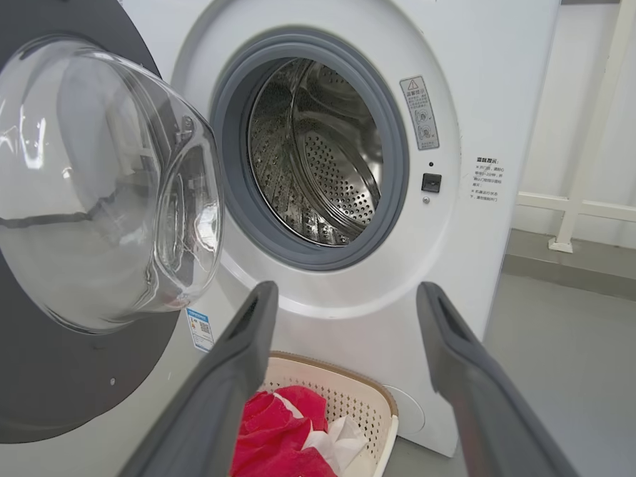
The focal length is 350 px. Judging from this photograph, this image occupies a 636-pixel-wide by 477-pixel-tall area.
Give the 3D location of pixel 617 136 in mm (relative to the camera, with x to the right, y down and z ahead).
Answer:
(957, -330, 1076)

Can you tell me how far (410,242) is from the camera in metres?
0.472

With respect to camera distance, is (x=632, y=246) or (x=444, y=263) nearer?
(x=444, y=263)

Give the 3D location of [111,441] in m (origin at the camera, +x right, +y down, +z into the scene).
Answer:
(-0.382, 0.375, 0.632)

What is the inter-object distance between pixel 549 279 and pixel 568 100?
22.97 inches

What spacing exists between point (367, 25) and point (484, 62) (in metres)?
0.141

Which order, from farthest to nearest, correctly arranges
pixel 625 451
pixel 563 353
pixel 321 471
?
1. pixel 563 353
2. pixel 625 451
3. pixel 321 471

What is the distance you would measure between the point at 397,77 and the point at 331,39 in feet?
0.316

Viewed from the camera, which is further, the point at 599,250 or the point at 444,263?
the point at 599,250

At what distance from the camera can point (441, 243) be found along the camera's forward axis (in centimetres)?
44.0

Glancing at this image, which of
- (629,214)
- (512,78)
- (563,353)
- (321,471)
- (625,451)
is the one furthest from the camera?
(629,214)

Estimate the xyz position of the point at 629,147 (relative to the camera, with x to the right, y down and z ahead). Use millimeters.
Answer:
(992, -293, 1066)

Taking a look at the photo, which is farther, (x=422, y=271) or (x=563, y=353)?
(x=563, y=353)

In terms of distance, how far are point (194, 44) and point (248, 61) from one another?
9.9 cm

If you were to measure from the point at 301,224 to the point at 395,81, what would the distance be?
49.3cm

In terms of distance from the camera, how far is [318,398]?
58.8 cm

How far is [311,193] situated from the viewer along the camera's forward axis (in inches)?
36.82

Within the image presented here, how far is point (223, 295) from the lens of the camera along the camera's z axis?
69.2cm

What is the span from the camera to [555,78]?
43.32 inches

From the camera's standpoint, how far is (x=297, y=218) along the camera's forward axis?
34.23 inches

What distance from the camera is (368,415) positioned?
0.568 meters

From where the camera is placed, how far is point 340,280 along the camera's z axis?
0.554 metres

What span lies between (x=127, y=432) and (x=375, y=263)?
569 mm
